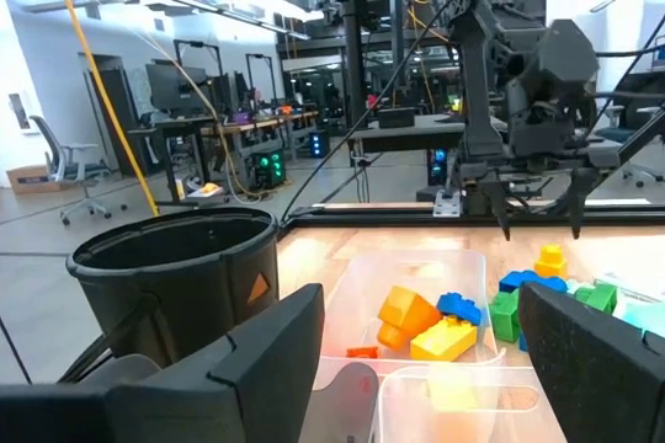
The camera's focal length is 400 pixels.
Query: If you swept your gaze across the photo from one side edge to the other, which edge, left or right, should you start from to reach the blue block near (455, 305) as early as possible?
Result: right
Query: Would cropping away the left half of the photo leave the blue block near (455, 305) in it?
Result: yes
